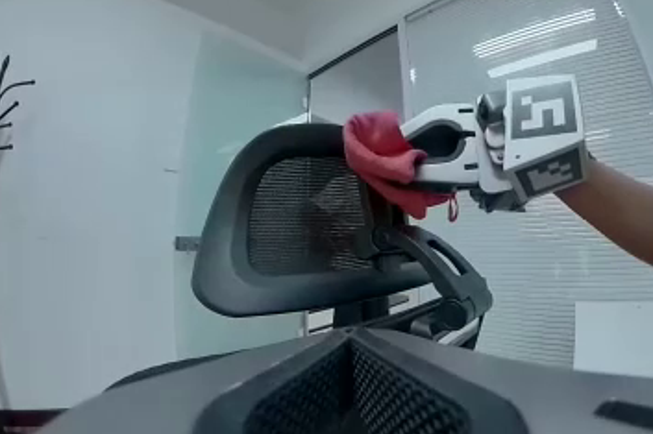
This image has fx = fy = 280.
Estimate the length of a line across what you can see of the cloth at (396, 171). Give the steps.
Physical span: about 12.1 cm
Endpoints: (355, 115), (426, 212)
Span in the image = sqrt((426 - 355)^2 + (212 - 115)^2) = 120 px
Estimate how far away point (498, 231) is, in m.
1.10
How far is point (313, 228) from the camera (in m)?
0.28
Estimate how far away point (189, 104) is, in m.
1.54
